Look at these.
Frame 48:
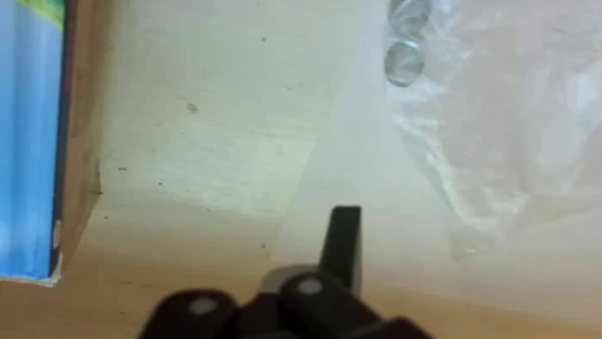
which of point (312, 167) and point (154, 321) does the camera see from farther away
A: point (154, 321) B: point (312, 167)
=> B: point (312, 167)
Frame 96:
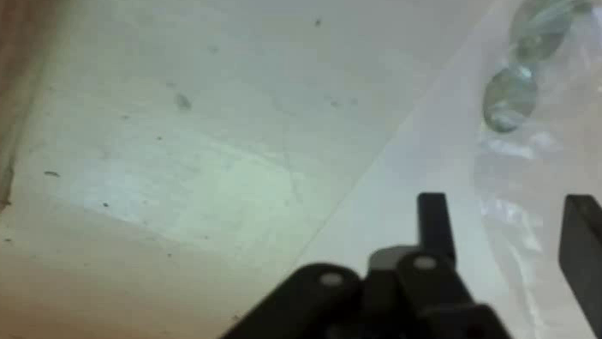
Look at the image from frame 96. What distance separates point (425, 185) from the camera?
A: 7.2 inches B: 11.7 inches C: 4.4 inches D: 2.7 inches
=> A: 7.2 inches
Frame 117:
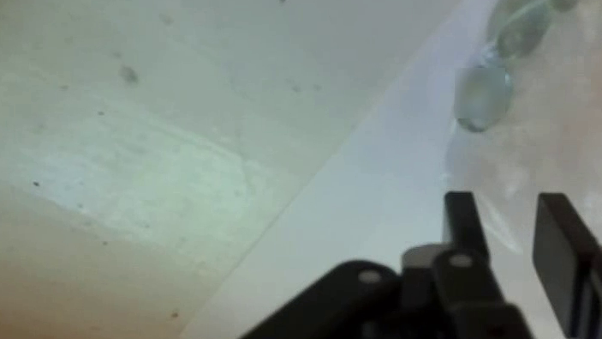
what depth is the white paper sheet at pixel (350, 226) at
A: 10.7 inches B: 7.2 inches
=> B: 7.2 inches
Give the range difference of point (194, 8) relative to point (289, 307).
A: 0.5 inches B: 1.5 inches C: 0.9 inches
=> B: 1.5 inches
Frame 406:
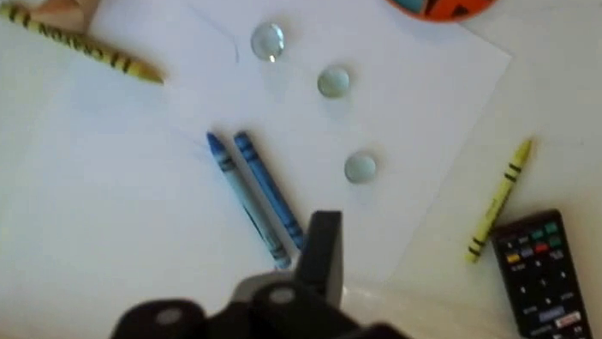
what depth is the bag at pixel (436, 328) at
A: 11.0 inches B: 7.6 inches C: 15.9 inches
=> C: 15.9 inches
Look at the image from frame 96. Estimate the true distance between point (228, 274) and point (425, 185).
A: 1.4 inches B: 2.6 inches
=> B: 2.6 inches
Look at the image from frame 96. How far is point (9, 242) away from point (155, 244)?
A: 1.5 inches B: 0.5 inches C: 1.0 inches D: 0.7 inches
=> A: 1.5 inches
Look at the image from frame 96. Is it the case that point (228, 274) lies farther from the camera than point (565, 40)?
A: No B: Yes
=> B: Yes
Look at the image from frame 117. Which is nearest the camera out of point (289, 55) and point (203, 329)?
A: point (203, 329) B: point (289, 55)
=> B: point (289, 55)
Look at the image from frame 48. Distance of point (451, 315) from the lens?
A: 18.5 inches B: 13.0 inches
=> B: 13.0 inches
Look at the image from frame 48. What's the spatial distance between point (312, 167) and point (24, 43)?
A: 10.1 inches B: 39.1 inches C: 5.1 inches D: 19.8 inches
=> C: 5.1 inches
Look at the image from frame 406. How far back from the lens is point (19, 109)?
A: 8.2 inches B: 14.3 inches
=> B: 14.3 inches
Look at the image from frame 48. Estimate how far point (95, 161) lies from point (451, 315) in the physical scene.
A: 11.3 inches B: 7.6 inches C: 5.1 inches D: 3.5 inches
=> B: 7.6 inches
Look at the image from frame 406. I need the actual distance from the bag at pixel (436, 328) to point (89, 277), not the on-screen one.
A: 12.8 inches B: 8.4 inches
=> B: 8.4 inches
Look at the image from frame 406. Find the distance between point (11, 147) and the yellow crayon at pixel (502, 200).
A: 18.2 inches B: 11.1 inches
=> B: 11.1 inches
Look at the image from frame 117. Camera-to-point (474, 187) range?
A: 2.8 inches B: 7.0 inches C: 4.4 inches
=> B: 7.0 inches
